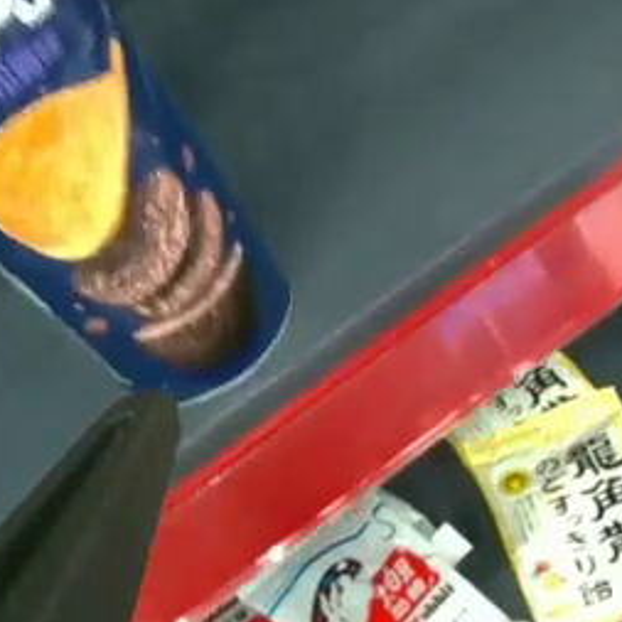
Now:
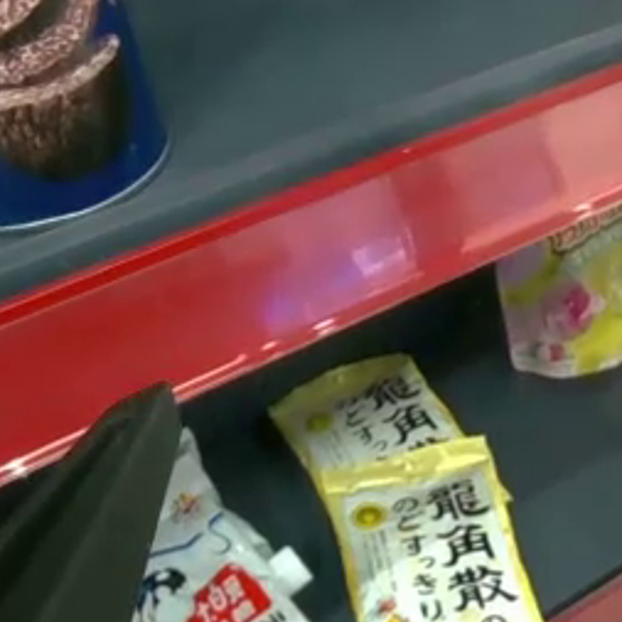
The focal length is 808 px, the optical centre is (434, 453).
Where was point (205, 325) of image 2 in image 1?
[350, 448]
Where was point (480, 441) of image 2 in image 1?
[610, 392]
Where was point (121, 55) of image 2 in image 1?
[245, 254]
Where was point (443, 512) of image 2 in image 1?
[584, 469]
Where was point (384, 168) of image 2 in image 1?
[474, 283]
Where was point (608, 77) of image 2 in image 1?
out of view
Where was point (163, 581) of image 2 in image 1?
[343, 570]
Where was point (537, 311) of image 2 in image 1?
out of view
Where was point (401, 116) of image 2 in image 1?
[481, 233]
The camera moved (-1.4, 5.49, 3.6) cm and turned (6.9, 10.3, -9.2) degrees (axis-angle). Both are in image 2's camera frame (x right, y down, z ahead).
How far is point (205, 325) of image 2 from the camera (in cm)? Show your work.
Same point in image 1: (350, 448)
Lens distortion: small
With the camera's turn undone = (350, 448) rotated by (-6.9, -10.3, 9.2) degrees = (192, 521)
Parallax in y = 521 - 325 = 196 px
Pixels from centre = 521 - 453 = 68 px
Depth = (focal length × move down - pixels from centre × move ahead) / parallax = (808 × 5.49 - 68 × 3.6) / 196 = (4435.92 - 244.8) / 196 = 4191.12 / 196 = 21.4 cm
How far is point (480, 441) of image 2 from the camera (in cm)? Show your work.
Same point in image 1: (610, 392)
Lens distortion: small
With the camera's turn undone = (610, 392) rotated by (-6.9, -10.3, 9.2) degrees = (462, 506)
Parallax in y = 506 - 441 = 65 px
Pixels from centre = 506 - 453 = 53 px
Depth = (focal length × move down - pixels from centre × move ahead) / parallax = (808 × 5.49 - 53 × 3.6) / 65 = (4435.92 - 190.8) / 65 = 4245.12 / 65 = 65.3 cm
